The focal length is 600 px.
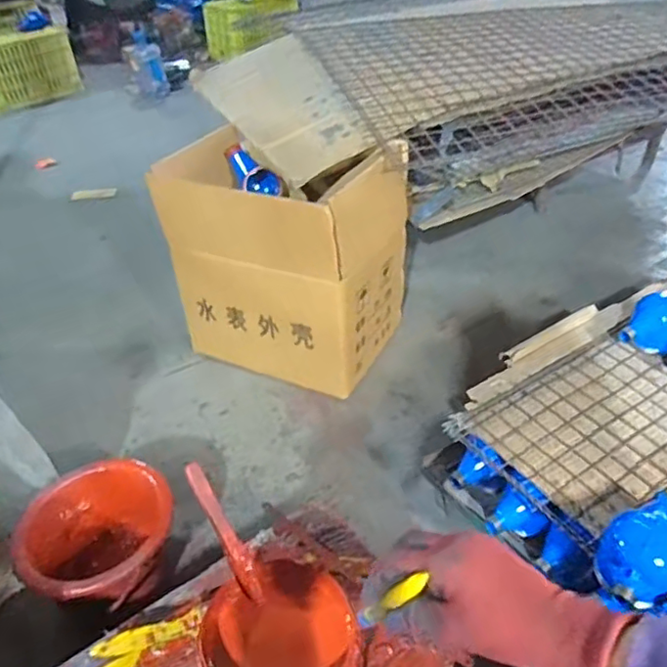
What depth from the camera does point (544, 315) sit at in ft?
4.741

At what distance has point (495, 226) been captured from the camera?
6.081 feet

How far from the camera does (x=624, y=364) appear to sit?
38.44 inches

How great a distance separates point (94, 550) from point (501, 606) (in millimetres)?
825

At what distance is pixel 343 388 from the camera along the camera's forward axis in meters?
1.249

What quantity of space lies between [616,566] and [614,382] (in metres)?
0.372

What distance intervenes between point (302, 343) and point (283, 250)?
0.209m

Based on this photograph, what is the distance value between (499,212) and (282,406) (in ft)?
3.310

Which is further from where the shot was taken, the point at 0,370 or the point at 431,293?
the point at 431,293

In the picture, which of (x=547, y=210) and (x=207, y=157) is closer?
(x=207, y=157)

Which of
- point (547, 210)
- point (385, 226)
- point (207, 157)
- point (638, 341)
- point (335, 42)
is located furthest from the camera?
point (547, 210)

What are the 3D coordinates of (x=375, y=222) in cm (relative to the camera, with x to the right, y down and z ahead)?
(8.0, -21.4, 115.0)

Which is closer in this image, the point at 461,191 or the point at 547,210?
the point at 461,191

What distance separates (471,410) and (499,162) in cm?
91.0

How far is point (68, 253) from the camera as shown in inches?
82.48

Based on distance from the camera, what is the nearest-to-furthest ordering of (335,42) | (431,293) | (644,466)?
(644,466)
(335,42)
(431,293)

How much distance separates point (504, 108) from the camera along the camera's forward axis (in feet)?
4.013

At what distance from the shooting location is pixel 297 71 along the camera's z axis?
1.406 meters

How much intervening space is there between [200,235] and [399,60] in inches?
25.67

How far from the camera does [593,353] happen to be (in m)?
1.002

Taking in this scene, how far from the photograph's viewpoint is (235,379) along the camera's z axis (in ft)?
4.368

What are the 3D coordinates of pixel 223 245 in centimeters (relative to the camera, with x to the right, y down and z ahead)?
(-21.5, -17.1, 116.4)

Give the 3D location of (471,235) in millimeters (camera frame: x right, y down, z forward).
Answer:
(423, -300, 1818)
